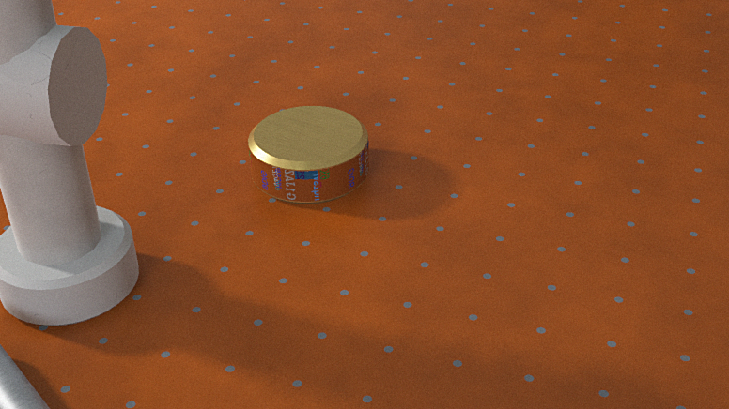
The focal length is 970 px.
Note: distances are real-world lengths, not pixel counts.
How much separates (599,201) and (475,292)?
134 millimetres

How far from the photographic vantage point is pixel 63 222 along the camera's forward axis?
0.552m

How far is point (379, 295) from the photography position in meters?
0.590

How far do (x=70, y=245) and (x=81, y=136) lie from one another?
0.240ft

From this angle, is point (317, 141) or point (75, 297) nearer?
point (75, 297)

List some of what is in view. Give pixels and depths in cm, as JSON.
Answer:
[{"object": "can", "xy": [309, 154], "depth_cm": 66.0}]

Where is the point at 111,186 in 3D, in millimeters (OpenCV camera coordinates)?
(-182, -13, 696)

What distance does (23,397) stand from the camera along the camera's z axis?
0.491 metres

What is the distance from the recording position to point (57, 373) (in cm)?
54.1

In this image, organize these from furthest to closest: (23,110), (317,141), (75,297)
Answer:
1. (317,141)
2. (75,297)
3. (23,110)

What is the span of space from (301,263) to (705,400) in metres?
0.254

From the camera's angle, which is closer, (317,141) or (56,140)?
(56,140)

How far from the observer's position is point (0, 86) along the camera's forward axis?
49.1cm

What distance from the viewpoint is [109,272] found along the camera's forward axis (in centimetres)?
56.8

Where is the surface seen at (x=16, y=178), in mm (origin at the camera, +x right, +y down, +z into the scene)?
(-191, -14, 531)

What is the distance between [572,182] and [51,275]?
357 millimetres

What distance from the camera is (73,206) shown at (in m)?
0.553

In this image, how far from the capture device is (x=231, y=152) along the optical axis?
2.396ft
